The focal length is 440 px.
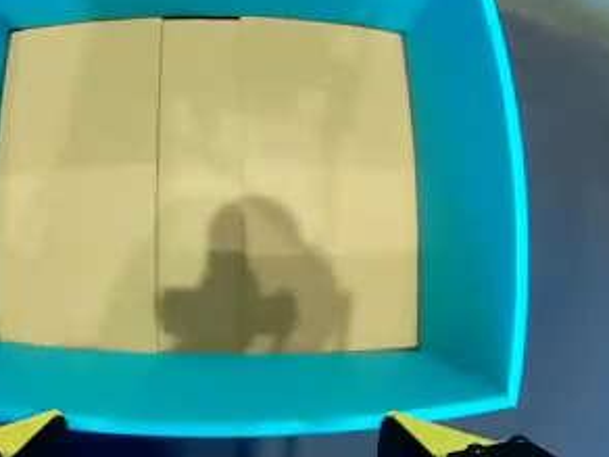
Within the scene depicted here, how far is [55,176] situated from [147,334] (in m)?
0.15

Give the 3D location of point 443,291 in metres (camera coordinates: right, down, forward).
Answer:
(0.105, 0.045, 0.319)

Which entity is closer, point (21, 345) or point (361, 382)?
point (361, 382)

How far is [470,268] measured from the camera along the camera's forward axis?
0.28 m

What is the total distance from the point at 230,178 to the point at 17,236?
0.18m

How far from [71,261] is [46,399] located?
0.14 m

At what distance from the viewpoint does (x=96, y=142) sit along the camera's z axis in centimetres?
31.7

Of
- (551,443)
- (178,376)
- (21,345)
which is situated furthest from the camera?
(551,443)

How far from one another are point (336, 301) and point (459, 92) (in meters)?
0.18

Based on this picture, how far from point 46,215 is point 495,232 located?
12.75 inches

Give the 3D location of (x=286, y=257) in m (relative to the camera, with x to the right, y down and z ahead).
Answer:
(-0.014, 0.022, 0.341)

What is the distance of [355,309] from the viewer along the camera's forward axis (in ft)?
1.14

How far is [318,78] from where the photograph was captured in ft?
1.15

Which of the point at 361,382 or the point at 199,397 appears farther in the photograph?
the point at 361,382

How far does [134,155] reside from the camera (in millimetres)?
322

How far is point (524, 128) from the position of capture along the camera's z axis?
1.296 ft

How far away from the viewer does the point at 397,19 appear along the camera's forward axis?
34.7cm

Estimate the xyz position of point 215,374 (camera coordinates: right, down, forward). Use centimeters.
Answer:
(-5.7, 9.7, 27.6)

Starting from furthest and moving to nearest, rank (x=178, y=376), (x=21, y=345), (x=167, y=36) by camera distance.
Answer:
(x=167, y=36), (x=21, y=345), (x=178, y=376)

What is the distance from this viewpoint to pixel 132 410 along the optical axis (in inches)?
7.92

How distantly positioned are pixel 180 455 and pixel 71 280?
171mm

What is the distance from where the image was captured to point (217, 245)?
331mm

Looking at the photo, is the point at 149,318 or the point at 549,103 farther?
the point at 549,103
